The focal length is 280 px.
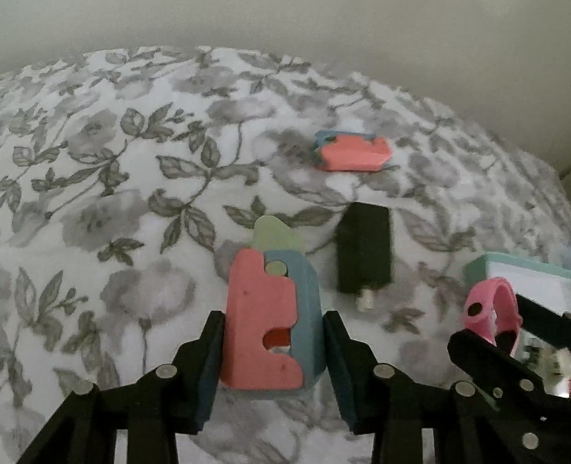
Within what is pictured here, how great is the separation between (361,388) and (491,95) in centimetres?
50.9

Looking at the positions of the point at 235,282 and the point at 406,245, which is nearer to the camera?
the point at 235,282

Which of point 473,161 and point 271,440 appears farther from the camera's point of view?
point 473,161

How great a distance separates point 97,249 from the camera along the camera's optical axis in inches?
6.91

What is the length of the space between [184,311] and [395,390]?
0.141 meters

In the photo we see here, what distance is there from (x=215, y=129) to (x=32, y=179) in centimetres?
19.6

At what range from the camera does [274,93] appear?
0.933 feet

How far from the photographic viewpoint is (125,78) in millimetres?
276

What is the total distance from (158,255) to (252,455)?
14.8 cm

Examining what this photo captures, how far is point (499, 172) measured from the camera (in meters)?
0.304

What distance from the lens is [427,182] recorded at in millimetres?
256

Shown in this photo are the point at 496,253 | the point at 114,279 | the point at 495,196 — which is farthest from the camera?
the point at 495,196

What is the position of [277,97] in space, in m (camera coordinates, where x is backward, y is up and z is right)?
(-0.281, 0.145, -0.008)

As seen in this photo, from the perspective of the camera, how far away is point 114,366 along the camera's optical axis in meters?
0.142

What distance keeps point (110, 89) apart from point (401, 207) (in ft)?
1.152

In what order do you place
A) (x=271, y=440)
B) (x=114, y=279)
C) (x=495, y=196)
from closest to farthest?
(x=271, y=440) → (x=114, y=279) → (x=495, y=196)

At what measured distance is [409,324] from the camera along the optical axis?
7.41 inches

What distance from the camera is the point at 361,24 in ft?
1.004

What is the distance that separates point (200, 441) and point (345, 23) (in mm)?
475

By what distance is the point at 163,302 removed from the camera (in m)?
0.169

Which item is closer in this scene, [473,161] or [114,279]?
[114,279]

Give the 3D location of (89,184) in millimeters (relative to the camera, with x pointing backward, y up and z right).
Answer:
(-200, 44, -169)

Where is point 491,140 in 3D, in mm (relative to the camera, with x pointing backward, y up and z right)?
(-340, 148, 324)
